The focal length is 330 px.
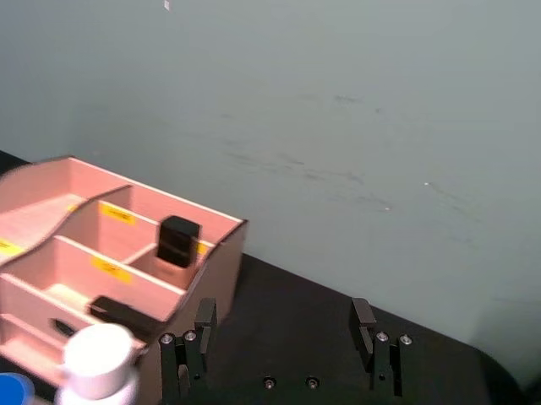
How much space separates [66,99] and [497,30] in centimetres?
71.3

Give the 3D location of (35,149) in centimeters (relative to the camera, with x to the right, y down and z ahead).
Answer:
(-51.4, -11.7, 72.8)

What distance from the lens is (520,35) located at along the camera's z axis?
1.213 ft

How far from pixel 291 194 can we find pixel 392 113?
7.51 inches

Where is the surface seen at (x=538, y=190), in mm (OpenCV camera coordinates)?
(336, -16, 410)

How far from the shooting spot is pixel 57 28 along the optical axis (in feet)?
1.97

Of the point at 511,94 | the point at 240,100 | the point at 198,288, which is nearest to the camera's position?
the point at 198,288

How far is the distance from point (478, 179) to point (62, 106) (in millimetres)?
741

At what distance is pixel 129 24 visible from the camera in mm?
545

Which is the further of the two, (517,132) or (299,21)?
(299,21)

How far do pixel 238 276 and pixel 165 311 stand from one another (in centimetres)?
20.7

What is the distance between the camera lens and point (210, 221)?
40.5 cm

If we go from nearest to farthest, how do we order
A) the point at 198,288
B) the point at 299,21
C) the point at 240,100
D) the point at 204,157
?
the point at 198,288 → the point at 299,21 → the point at 240,100 → the point at 204,157

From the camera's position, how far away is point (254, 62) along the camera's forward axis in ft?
1.60

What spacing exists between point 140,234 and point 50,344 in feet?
0.44

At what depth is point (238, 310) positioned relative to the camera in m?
0.45

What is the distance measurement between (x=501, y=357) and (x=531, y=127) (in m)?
0.34

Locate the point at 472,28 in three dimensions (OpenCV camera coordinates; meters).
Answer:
(0.237, -0.203, 0.383)

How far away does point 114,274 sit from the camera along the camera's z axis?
0.33 metres

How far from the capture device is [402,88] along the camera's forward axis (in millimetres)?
429

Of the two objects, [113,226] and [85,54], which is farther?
[85,54]

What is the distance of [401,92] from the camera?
431mm

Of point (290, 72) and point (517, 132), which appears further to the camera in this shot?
point (290, 72)
